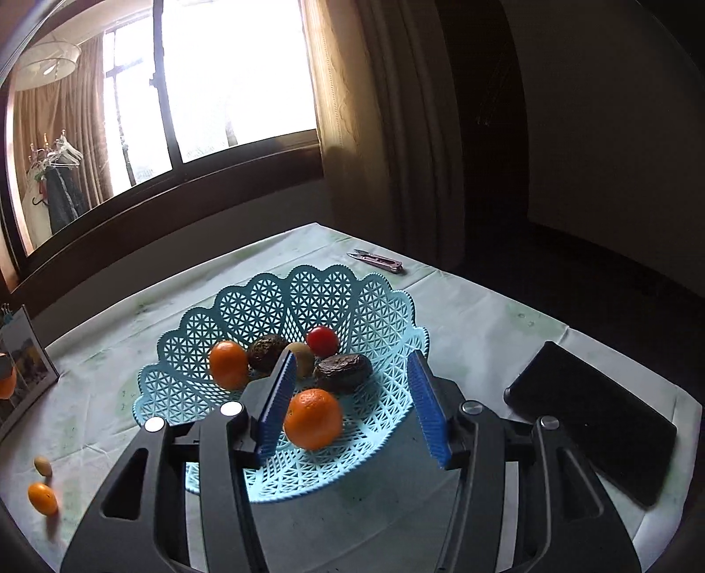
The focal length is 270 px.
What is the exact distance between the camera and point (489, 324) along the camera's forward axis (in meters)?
0.229

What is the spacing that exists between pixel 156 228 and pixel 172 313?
41.7 centimetres

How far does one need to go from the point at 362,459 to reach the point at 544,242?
2276mm

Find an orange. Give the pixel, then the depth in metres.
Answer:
(313,418), 0.142 metres

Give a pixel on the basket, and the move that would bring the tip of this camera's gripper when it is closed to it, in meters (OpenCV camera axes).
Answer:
(247, 308), offset (-0.103, -0.017, 0.128)

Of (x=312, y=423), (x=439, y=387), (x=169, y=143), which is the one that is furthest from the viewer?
(x=169, y=143)

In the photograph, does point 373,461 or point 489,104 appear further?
point 489,104

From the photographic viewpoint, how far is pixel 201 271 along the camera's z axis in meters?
0.434

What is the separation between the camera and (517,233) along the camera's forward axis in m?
1.891

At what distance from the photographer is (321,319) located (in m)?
0.253

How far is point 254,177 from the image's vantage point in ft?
2.345

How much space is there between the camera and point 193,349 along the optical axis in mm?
215

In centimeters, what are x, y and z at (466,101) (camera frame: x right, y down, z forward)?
(61.3, -98.5, 106.9)

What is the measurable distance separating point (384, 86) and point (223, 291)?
0.728 meters

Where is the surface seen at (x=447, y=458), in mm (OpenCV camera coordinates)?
(28, 48, 63)

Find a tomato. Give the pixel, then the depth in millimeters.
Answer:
[322, 340], 217 millimeters

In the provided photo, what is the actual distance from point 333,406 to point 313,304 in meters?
0.125

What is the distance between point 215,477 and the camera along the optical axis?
4.6 cm

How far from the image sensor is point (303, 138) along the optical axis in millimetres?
845

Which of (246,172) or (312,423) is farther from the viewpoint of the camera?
(246,172)
